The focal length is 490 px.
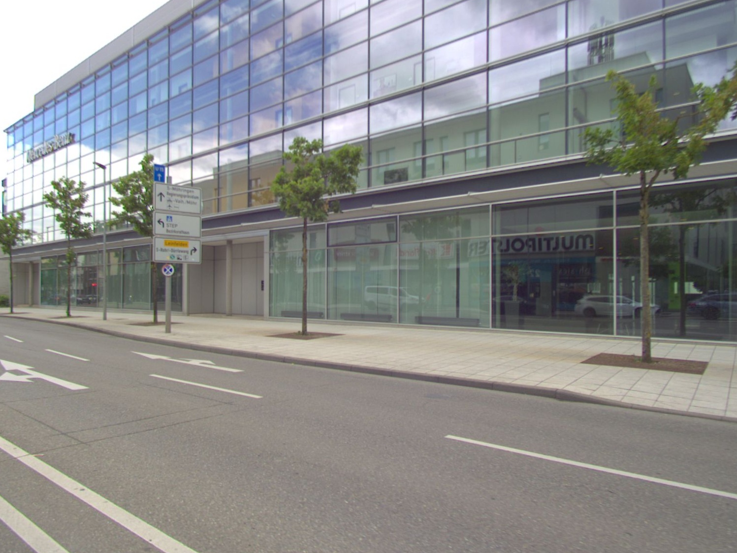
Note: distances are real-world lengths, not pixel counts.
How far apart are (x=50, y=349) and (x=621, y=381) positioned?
569 inches

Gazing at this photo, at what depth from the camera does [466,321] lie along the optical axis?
17158 millimetres

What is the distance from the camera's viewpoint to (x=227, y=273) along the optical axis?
27.6m

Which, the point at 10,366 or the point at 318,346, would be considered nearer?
the point at 10,366

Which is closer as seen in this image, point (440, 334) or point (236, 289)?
point (440, 334)

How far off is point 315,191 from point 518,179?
650 centimetres

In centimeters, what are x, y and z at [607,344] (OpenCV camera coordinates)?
(642, 180, 1393)

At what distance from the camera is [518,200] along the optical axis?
16.1 m

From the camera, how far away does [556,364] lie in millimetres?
10388

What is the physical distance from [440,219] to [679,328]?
7896 mm

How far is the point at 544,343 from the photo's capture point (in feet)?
45.9

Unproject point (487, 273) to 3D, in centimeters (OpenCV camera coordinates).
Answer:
(401, -11, 1722)

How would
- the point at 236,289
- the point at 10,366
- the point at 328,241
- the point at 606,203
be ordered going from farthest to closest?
1. the point at 236,289
2. the point at 328,241
3. the point at 606,203
4. the point at 10,366

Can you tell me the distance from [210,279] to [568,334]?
66.0 ft

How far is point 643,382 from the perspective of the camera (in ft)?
28.4

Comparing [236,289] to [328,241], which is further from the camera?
[236,289]

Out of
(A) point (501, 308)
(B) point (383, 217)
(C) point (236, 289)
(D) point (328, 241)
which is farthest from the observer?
(C) point (236, 289)

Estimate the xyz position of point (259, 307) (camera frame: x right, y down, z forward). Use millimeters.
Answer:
(-5907, 1587, 25997)

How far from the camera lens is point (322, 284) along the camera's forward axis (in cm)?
2127

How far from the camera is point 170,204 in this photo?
17348 mm

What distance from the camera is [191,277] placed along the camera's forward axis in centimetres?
2710

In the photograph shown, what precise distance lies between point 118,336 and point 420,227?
43.8ft

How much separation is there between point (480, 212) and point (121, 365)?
484 inches
